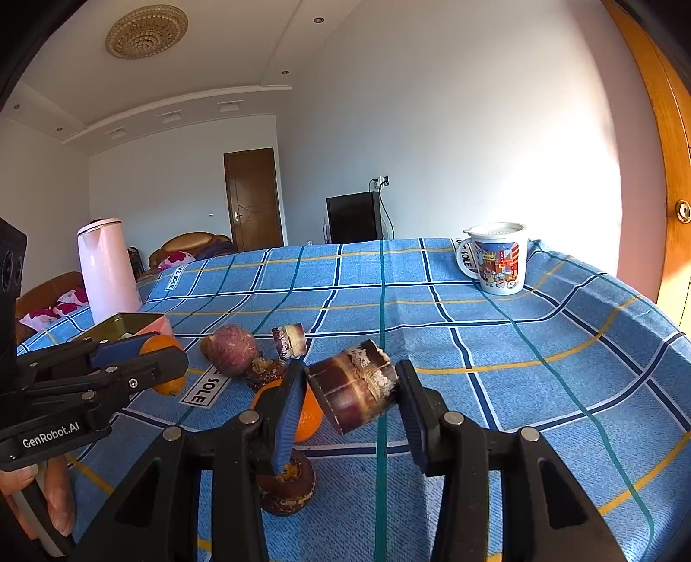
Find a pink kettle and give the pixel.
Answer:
(107, 268)

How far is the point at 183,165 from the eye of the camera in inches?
129.03

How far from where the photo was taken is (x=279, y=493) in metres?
0.095

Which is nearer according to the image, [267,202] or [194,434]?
[194,434]

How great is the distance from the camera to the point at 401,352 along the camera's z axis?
0.234 meters

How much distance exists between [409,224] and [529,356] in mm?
1530

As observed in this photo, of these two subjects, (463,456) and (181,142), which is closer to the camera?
(463,456)

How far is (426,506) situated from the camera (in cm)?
9.7

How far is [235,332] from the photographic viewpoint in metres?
0.217

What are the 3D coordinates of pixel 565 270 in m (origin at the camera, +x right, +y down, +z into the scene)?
(0.310, -0.039, 0.284)

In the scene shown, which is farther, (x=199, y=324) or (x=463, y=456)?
(x=199, y=324)

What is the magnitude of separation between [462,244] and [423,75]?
133.1cm

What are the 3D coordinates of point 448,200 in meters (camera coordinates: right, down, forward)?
(0.531, -0.514, 1.273)

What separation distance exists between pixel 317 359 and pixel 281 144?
4472 mm

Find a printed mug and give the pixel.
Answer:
(496, 259)

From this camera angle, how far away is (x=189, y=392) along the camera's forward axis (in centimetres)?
20.1

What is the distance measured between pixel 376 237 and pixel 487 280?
53.60 inches

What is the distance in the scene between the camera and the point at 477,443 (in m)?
0.061

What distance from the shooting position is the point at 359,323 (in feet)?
1.020
